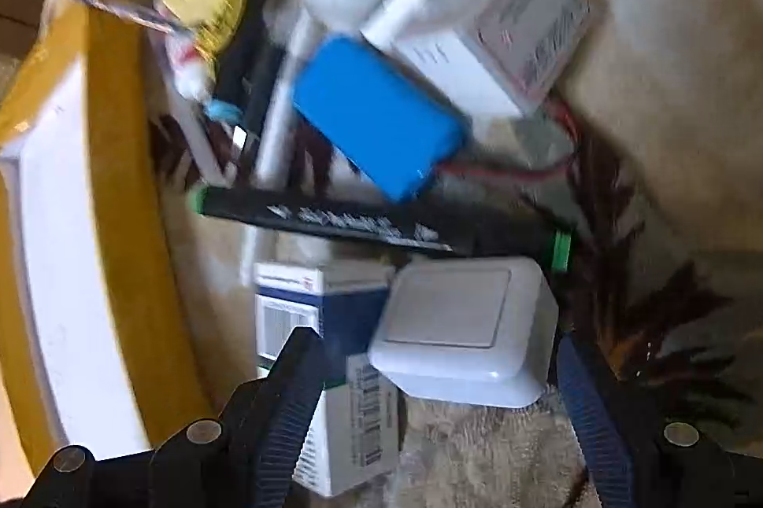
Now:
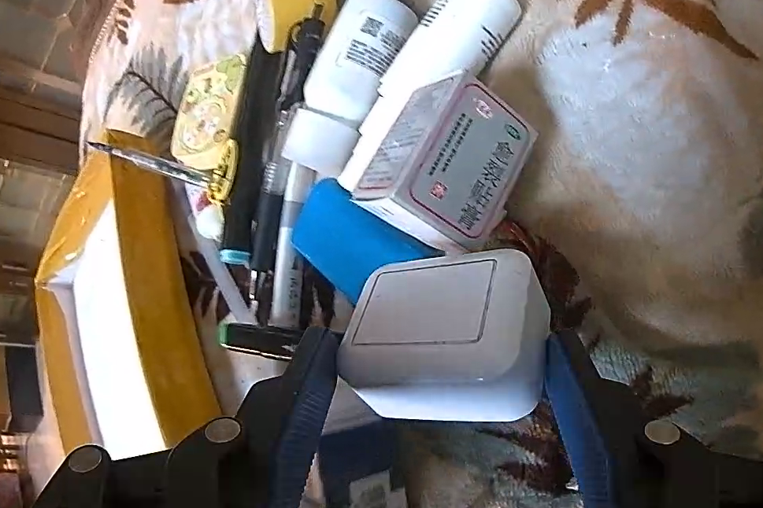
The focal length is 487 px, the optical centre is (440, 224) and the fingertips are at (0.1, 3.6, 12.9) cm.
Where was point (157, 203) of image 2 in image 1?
[130, 64]
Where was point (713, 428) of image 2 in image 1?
[739, 339]
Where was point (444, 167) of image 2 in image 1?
[514, 16]
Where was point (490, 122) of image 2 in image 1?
out of view
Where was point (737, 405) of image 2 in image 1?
out of view
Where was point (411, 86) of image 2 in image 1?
out of view
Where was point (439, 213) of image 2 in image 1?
[502, 61]
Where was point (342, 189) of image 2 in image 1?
[363, 42]
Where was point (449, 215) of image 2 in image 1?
[511, 64]
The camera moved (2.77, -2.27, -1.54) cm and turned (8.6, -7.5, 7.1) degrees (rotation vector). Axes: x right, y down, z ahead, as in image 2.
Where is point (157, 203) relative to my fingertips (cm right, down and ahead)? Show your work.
Match in image 1: (130, 64)
Lens distortion: too large to triangulate
Depth ≈ 26.9 cm
Right of the camera ≈ -17.8 cm
Down from the camera ≈ -1.4 cm
From the fingertips = (right, down, depth) − fingertips = (-17.8, -1.4, 26.9) − (0.1, 3.6, 12.9) = (-17.9, -5.0, 14.0) cm
Between the fingers? no
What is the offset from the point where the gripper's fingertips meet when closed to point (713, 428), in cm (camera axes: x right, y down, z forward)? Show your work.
Match in image 1: (739, 339)
Lens distortion: large, but it mostly cancels out here
With the camera's turn undone = (739, 339) rotated by (-8.6, 7.5, -7.1) degrees = (871, 387)
Disparity in x = 871 − 713 = 158 px
Pixels from centre = 871 − 440 = 431 px
Depth = (focal length × move right − pixels from centre × move ahead) ÷ disparity = (487 × 2.77 − 431 × (-1.54)) ÷ 158 = (1348.99 − (-663.74)) ÷ 158 = 2012.73 ÷ 158 = 12.7 cm
Right of the camera ≈ 8.7 cm
Down from the camera ≈ 6.5 cm
From the fingertips = (right, down, depth) − fingertips = (8.7, 6.5, 12.7) − (0.1, 3.6, 12.9) = (8.6, 2.9, -0.2) cm
Between the fingers? no
